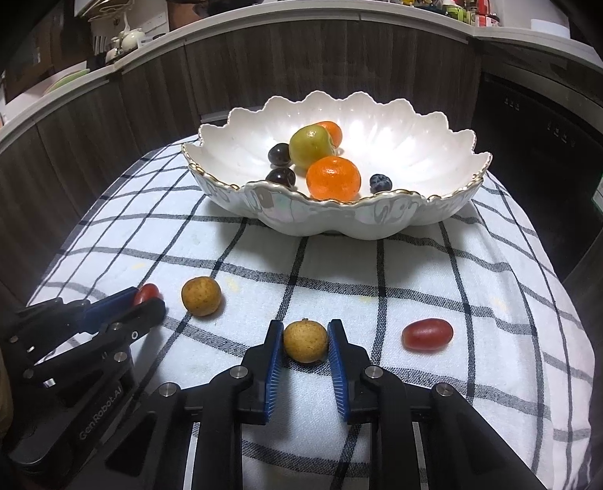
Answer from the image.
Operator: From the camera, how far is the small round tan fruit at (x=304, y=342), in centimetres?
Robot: Maybe 10.5 cm.
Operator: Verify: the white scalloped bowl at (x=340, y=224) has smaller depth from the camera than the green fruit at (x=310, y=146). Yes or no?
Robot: Yes.
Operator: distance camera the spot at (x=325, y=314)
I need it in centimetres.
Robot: 13.8 cm from the camera.
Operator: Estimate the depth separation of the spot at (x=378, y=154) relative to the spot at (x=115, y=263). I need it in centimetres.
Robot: About 9.0 cm.
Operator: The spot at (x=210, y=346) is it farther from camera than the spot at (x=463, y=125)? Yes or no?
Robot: No.
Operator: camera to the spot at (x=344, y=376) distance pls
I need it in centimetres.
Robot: Looks like 7.2 cm.
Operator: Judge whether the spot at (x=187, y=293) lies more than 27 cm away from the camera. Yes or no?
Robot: No.
